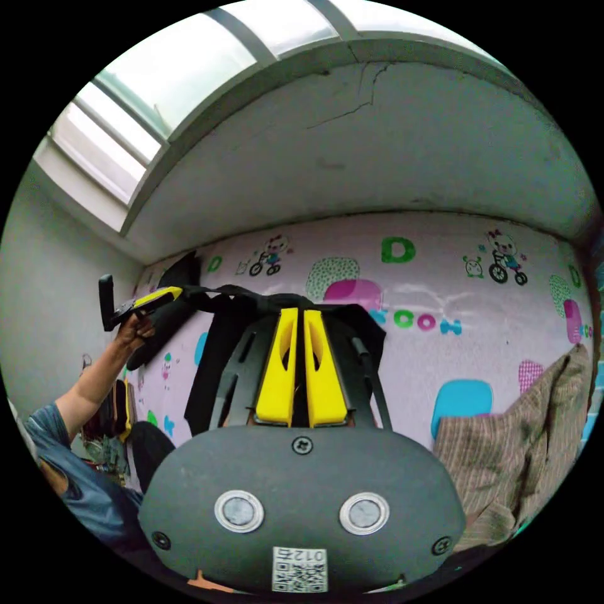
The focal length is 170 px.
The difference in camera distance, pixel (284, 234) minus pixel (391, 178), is 19.5 centimetres.
